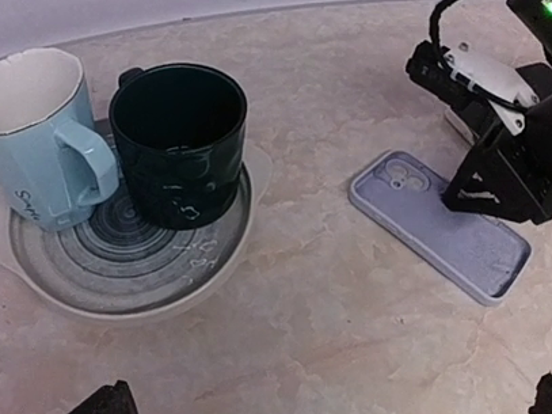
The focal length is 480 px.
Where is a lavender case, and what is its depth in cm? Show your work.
Pixel: (475, 250)
Edge pixels: (369, 168), (514, 280)
Size in pixels = sqrt((514 - 369)^2 + (280 - 168)^2) = 183 px
Actual size ≈ 15.1 cm
Depth = focal length * actual size / size in pixels = 480 * 15.1 / 183 = 39.6 cm
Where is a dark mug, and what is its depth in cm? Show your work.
Pixel: (176, 114)
Edge pixels: (178, 64), (178, 228)
Size in pixels = 228 - 64 = 164 px
Actual size ≈ 11.4 cm
Depth = focal length * actual size / size in pixels = 480 * 11.4 / 164 = 33.4 cm
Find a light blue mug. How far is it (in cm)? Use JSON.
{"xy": [10, 111], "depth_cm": 26.6}
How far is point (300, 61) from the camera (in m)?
0.501
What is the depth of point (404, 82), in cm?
50.6
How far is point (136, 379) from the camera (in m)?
0.263
